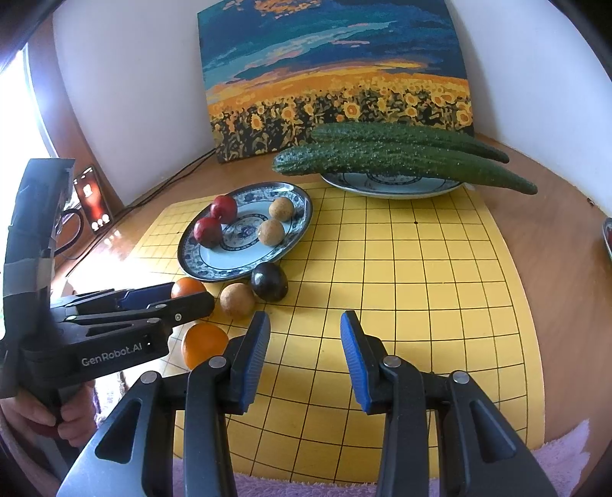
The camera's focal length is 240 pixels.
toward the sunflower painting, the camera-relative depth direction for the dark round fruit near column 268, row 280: farther
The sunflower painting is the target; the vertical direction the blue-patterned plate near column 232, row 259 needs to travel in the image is up.
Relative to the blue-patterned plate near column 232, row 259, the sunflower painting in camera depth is farther.
